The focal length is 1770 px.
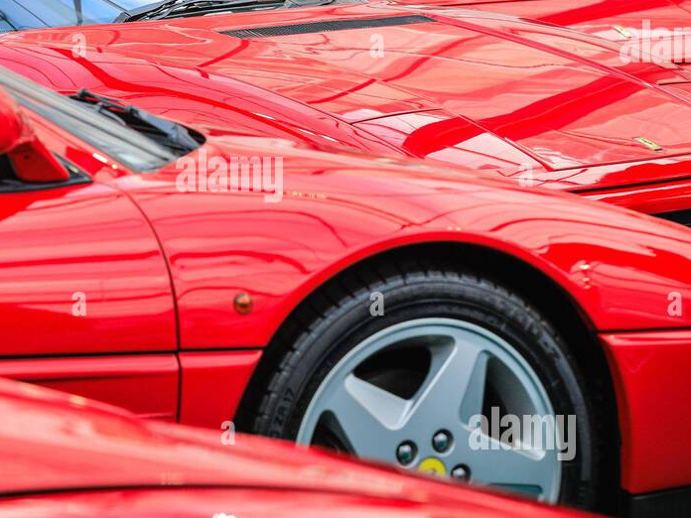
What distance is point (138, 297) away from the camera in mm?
2923

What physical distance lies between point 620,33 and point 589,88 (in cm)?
145

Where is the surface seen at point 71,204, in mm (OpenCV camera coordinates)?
(-461, -91, 2967)

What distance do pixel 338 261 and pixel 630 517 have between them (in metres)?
0.72

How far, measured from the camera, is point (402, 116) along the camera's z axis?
421cm

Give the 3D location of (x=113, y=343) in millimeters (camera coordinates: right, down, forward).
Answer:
(-383, 141, 2912)

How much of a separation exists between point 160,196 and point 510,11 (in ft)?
11.4

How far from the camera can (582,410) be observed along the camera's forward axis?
3272 mm

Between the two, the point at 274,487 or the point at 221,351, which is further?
the point at 221,351

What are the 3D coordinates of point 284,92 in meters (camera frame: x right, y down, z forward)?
(-0.15, -0.40, 4.26)

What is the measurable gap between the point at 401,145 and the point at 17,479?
2368 mm

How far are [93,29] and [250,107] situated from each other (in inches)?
29.0

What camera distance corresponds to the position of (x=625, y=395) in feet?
10.7

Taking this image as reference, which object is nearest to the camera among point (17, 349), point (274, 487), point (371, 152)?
point (274, 487)

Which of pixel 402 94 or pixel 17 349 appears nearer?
pixel 17 349

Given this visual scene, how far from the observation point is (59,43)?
451cm

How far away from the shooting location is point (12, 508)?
1.72 meters

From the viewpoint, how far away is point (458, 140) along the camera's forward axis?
13.5 feet

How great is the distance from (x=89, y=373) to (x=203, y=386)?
0.20m

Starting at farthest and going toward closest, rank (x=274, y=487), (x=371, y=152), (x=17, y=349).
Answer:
(x=371, y=152)
(x=17, y=349)
(x=274, y=487)

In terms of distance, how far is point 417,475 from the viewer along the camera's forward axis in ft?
7.37

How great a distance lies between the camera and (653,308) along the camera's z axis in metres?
3.28

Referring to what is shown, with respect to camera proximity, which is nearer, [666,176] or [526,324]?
[526,324]
